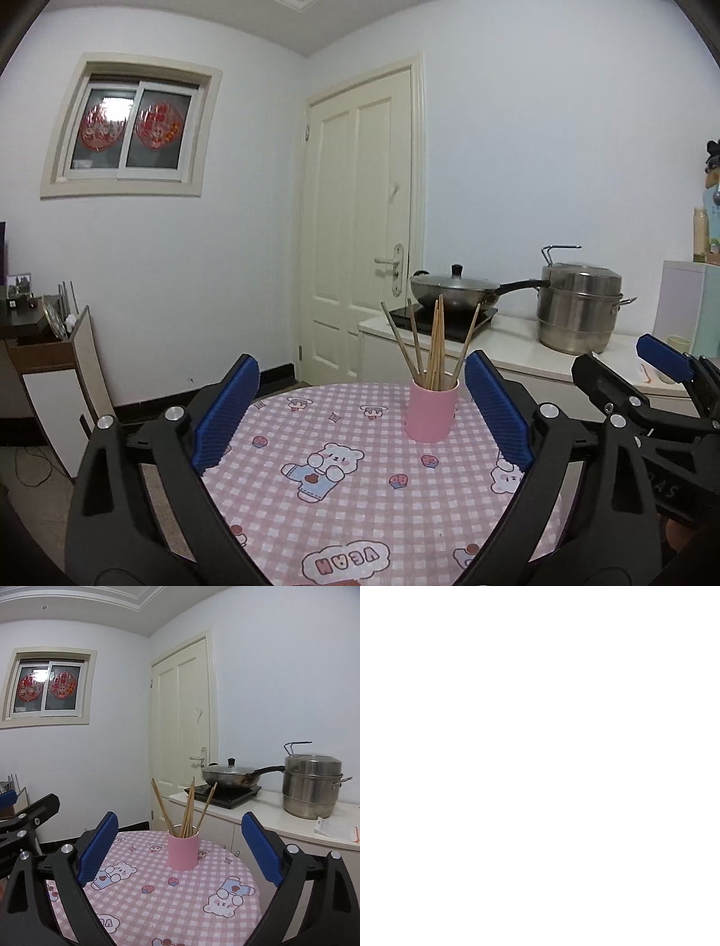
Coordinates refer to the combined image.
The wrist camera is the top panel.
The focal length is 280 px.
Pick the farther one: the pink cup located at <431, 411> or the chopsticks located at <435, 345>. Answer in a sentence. Checking the pink cup located at <431, 411> against the chopsticks located at <435, 345>, the farther from the camera turns out to be the chopsticks.
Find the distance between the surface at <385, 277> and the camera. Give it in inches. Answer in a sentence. The depth at the surface at <385, 277> is 54.7 in.
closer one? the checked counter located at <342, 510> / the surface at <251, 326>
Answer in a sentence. The nearer to the camera, of the checked counter located at <342, 510> and the surface at <251, 326>, is the checked counter located at <342, 510>.
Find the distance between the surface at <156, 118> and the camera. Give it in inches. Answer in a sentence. The surface at <156, 118> is at a depth of 43.2 in.
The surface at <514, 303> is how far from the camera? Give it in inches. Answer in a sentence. The distance between the lens and the surface at <514, 303> is 39.2 in.
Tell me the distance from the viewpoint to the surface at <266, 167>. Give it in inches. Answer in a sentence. The camera's distance to the surface at <266, 167> comes out to 64.9 in.
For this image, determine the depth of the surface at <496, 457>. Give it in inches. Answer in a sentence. In camera coordinates, the surface at <496, 457> has a depth of 13.4 in.
